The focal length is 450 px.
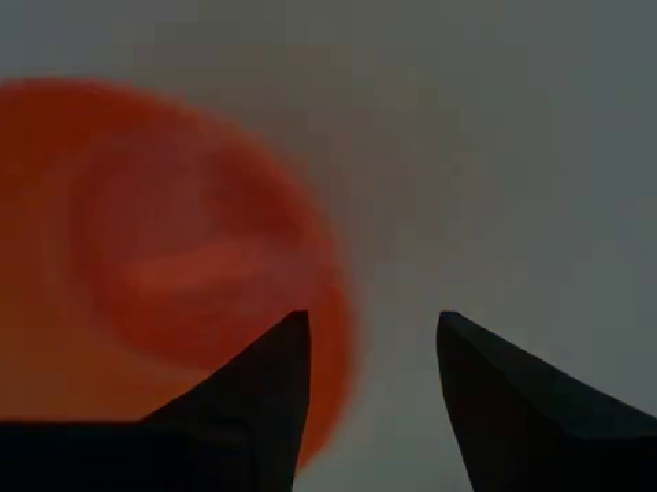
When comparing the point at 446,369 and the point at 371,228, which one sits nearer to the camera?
the point at 446,369

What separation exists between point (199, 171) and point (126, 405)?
85 millimetres

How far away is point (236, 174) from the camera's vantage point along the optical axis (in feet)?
0.45

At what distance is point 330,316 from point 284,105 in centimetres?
7.1

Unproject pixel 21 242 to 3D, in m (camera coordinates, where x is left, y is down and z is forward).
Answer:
(0.101, -0.001, 0.146)

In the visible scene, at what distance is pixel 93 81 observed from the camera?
133 millimetres

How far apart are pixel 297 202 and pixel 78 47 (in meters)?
0.08

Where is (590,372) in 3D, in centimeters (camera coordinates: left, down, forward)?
(-9.0, 4.3, 15.0)

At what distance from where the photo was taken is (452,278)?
0.467 feet

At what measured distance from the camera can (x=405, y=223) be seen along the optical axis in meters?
0.14

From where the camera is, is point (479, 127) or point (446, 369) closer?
point (446, 369)

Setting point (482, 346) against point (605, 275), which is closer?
point (482, 346)

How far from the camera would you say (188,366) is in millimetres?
154

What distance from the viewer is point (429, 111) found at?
12.4 centimetres

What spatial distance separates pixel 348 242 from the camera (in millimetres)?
142

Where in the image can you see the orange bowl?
(111, 260)

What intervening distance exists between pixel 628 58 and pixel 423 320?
0.09m

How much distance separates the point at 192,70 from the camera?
0.418 ft
